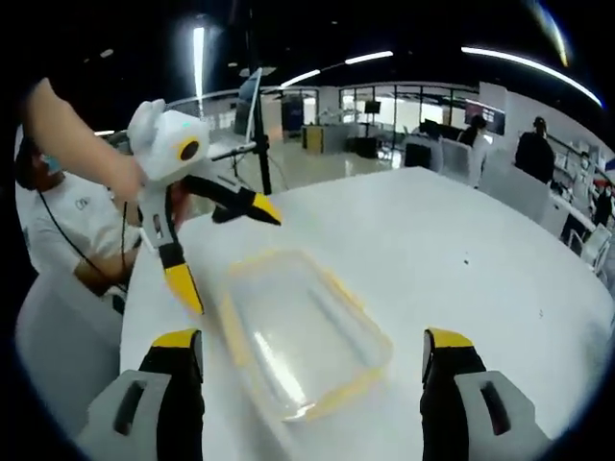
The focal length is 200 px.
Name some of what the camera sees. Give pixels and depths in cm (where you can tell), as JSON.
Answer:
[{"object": "container", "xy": [298, 336], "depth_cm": 21.7}, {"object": "seated person", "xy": [67, 230]}]

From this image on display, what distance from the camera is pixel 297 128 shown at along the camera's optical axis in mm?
4835

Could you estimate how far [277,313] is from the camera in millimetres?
245

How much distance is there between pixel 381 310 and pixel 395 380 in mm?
99

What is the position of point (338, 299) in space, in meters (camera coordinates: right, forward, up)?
(0.036, 0.264, -0.088)

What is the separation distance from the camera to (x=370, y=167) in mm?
3363

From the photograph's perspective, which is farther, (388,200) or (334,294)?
(388,200)

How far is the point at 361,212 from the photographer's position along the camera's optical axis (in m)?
0.475

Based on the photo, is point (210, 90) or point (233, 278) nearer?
point (233, 278)

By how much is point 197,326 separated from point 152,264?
0.214m

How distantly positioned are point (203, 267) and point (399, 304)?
1.060ft

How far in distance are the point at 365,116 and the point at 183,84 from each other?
466.5 cm

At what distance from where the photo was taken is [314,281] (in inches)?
11.51

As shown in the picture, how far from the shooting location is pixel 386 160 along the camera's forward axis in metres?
3.848

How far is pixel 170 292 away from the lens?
26.5 cm

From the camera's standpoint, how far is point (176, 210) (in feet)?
0.668

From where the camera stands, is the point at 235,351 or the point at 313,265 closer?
the point at 235,351

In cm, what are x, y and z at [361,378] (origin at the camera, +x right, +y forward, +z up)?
(5.2, 16.7, -15.1)
